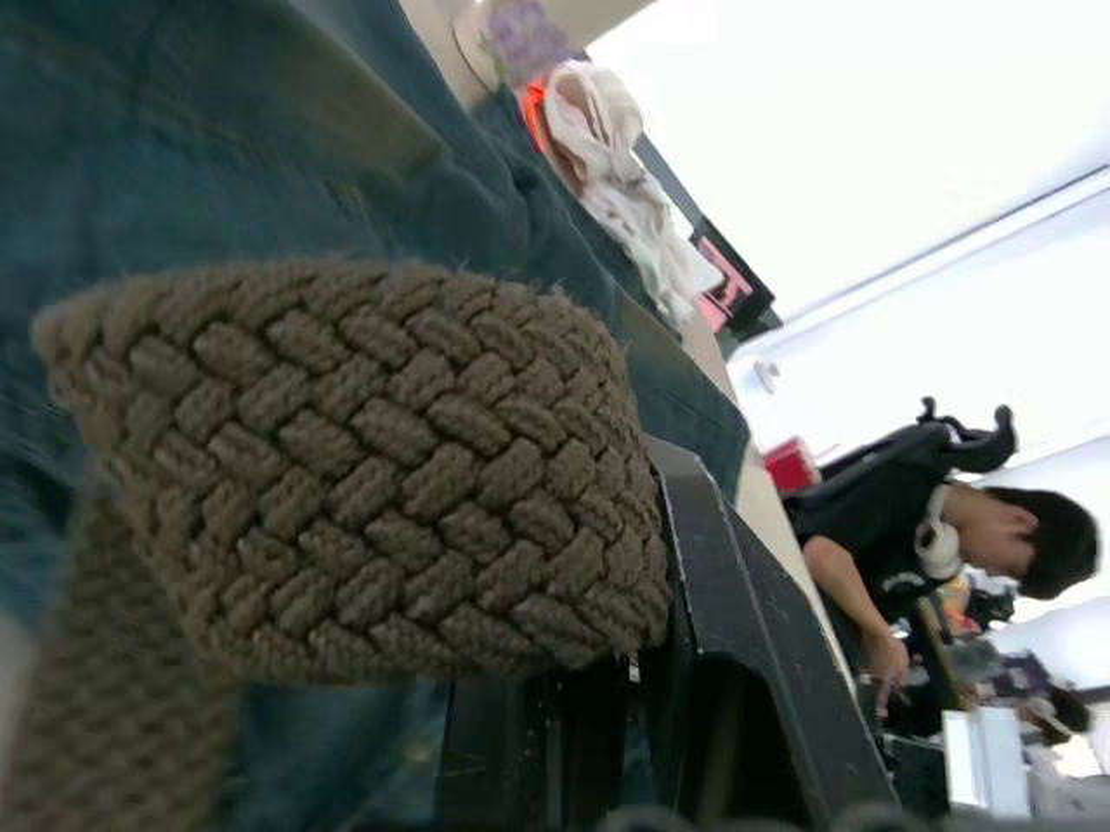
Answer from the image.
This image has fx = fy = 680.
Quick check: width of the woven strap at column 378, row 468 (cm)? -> 4.6 cm wide.
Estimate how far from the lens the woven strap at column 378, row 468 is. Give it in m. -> Looks like 0.055 m.
